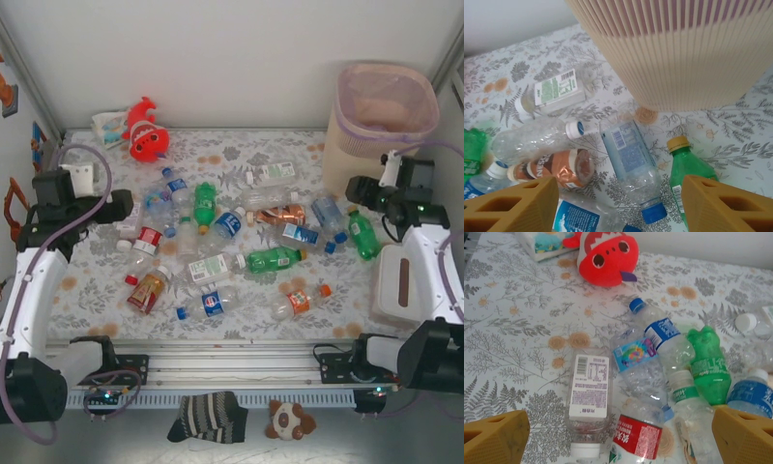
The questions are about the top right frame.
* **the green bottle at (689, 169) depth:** 241 mm
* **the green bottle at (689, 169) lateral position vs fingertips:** right 88 mm
